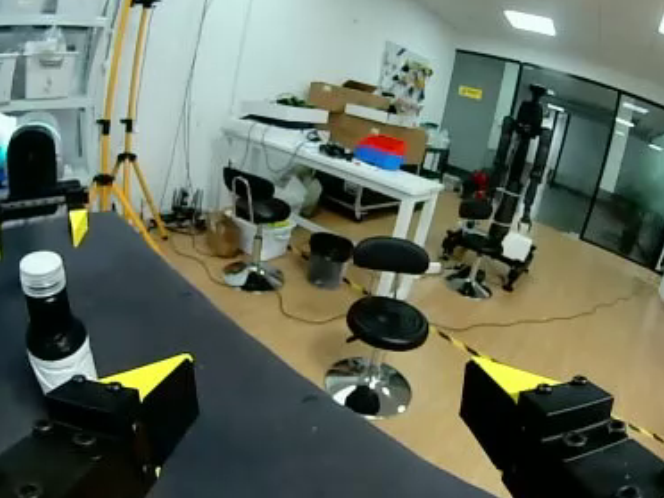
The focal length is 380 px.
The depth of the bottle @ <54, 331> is 0.24 m.
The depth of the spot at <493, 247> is 2.24 m.
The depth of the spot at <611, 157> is 3.08 m.
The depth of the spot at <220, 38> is 2.06 m.
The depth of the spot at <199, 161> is 2.35 m.
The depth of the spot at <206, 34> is 1.98 m.
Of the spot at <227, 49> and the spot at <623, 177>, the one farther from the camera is the spot at <623, 177>.
